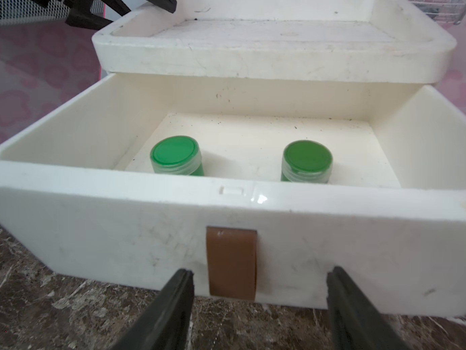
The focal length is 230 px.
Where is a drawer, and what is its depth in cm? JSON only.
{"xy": [435, 218], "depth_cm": 7.7}
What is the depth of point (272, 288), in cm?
11.4
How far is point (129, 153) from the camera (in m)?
0.198
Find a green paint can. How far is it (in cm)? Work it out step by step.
Pixel: (176, 157)
Edge pixels: (150, 155), (201, 155)
Apparent size = 201 - 150 = 51 px
Real size ≈ 3.4 cm
Distance from the camera = focal length * real size / apparent size = 230 * 3.4 / 51 = 15.3 cm
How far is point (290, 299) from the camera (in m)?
0.118
